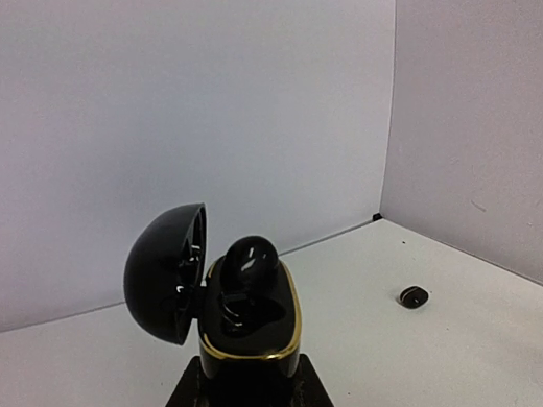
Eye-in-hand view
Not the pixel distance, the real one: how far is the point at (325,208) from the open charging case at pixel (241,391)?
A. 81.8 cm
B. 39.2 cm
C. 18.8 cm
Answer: A
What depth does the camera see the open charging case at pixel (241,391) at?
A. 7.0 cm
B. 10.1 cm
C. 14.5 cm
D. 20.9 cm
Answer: A
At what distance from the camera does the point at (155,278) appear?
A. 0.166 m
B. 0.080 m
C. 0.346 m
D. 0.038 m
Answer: B
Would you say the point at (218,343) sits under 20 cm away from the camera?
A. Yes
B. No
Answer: A
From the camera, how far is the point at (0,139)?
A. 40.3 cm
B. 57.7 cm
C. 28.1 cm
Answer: A
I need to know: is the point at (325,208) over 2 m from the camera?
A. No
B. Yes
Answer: A
